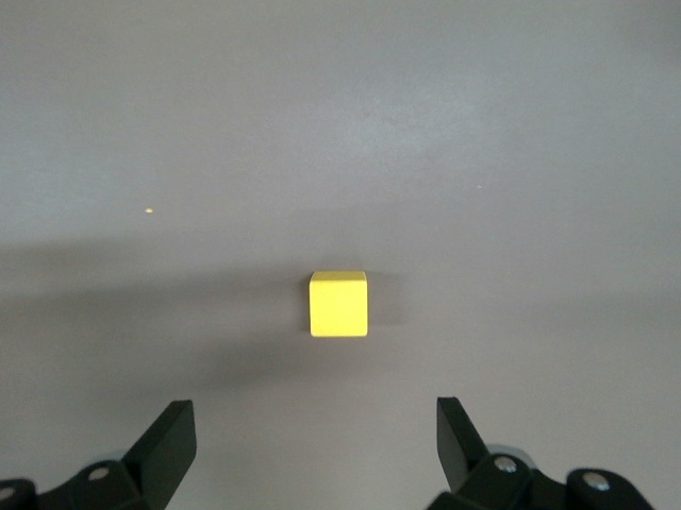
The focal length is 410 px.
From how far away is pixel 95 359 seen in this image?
41.2cm

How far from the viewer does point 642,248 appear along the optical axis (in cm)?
39.2

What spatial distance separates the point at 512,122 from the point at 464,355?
22.7 cm

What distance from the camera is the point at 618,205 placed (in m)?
0.386

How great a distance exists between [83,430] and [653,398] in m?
0.586

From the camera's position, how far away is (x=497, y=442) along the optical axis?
421 mm

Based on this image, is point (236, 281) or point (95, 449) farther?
point (95, 449)

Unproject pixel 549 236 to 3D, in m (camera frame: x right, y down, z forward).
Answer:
(0.197, -0.019, 0.391)

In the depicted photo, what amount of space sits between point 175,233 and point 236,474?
259 millimetres

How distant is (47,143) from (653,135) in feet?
1.851

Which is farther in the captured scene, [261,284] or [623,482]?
[261,284]

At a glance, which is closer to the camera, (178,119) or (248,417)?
(178,119)

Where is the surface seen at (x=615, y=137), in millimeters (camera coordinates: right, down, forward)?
(252, -110, 377)

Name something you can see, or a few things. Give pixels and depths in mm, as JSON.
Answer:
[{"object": "block", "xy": [337, 303], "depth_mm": 352}]

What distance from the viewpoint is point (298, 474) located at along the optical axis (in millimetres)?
429

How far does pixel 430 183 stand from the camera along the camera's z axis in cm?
38.5

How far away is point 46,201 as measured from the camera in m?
0.390

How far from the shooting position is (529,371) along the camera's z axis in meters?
0.410
